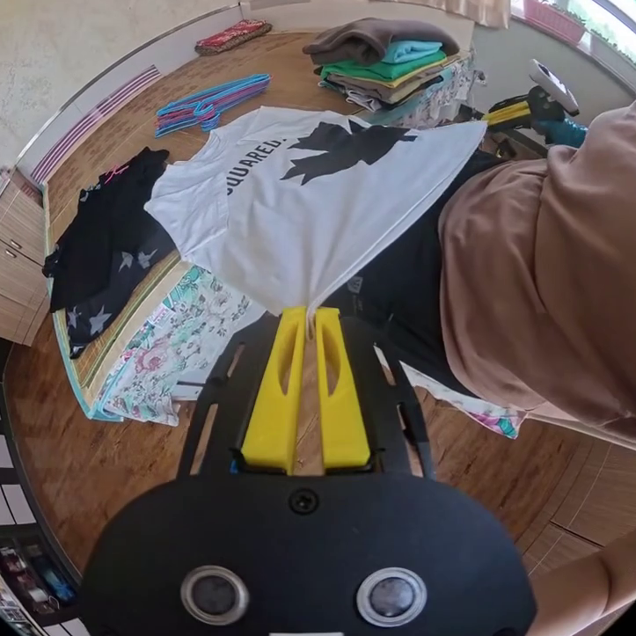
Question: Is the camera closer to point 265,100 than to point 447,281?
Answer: No

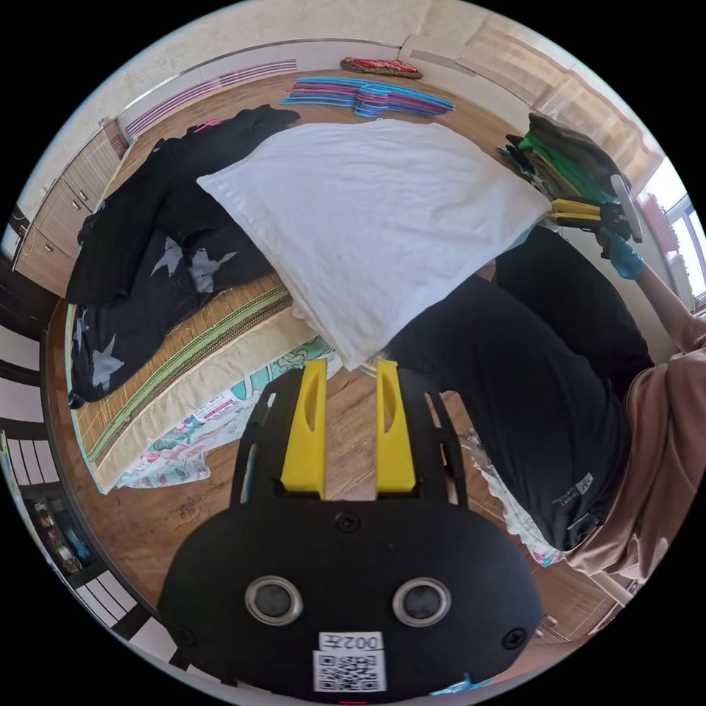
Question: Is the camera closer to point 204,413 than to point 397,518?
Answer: No

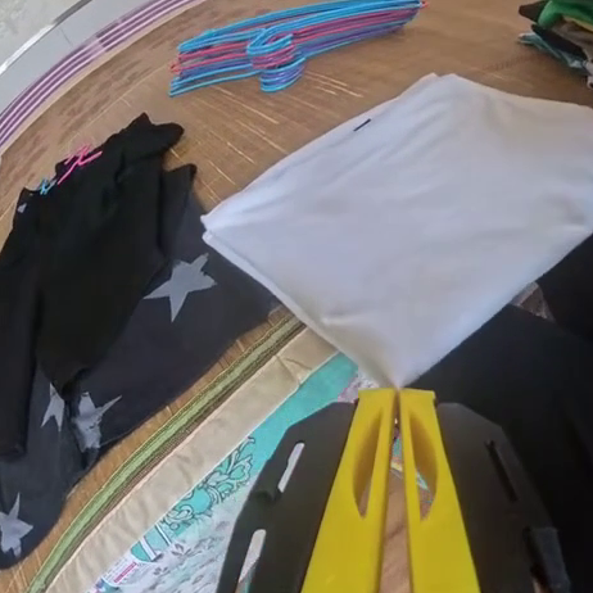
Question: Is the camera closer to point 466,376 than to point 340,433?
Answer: No

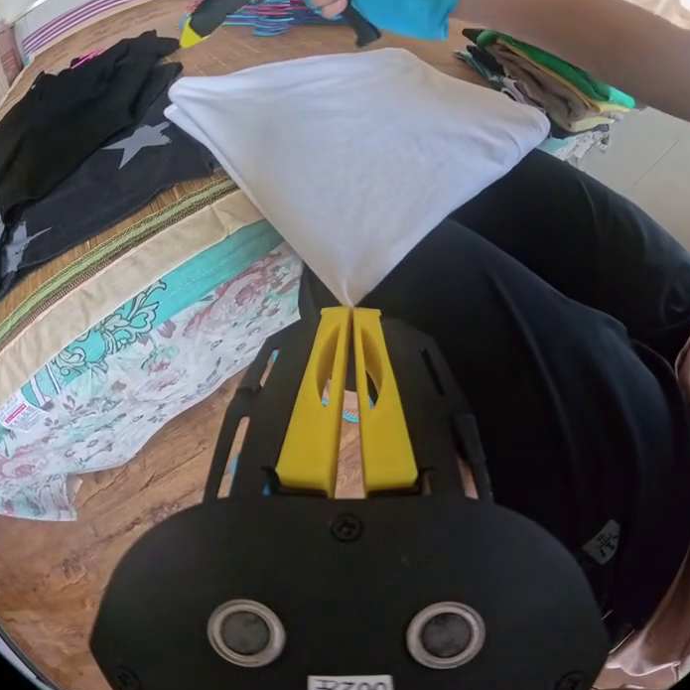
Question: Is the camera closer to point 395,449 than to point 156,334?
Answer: Yes

